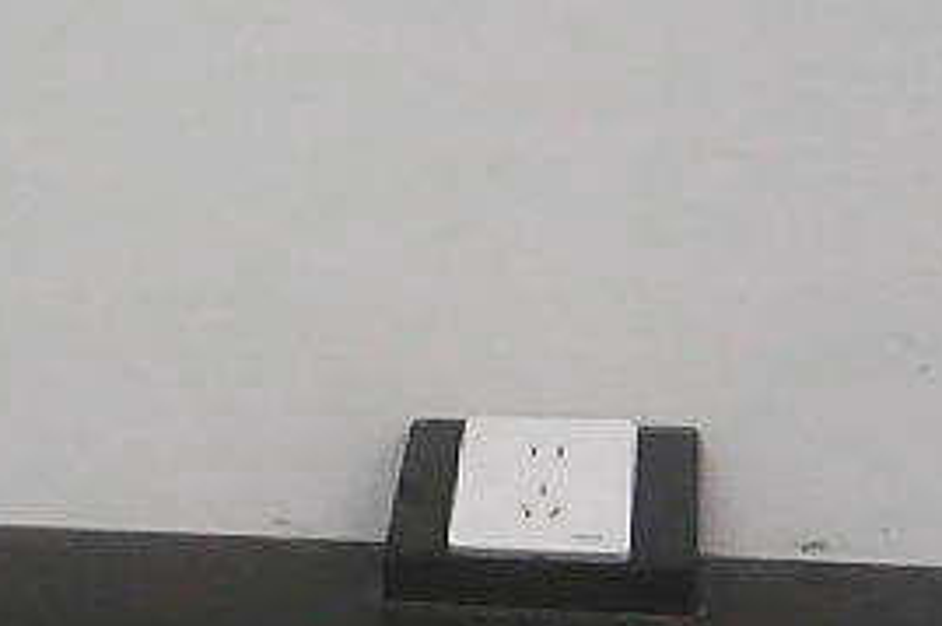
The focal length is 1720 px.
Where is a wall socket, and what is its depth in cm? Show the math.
Position in the image: (548, 487)
Endpoints: (455, 483), (633, 492)
Size in pixels = √((633 - 455)² + (492 - 483)²) = 178 px
True size ≈ 8.7 cm
Distance from the camera = focal length × true size / size in pixels = 1720 × 8.7 / 178 = 84.1 cm
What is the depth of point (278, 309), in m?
0.891
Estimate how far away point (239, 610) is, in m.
0.815
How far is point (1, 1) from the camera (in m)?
0.877
